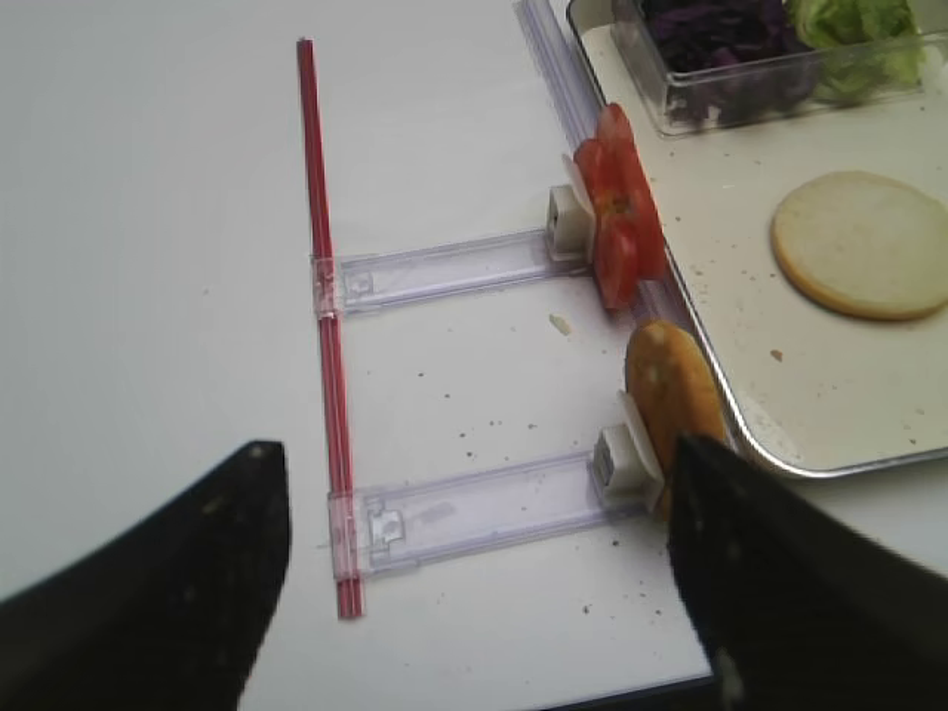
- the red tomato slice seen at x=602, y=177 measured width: 2 centimetres.
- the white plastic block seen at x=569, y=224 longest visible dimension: 4 centimetres.
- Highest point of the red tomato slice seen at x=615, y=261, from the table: 6 centimetres.
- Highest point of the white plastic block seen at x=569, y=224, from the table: 5 centimetres.
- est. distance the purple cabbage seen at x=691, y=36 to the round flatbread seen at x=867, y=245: 18 centimetres.
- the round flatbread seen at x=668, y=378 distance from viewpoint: 27 centimetres.
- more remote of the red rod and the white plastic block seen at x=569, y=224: The white plastic block.
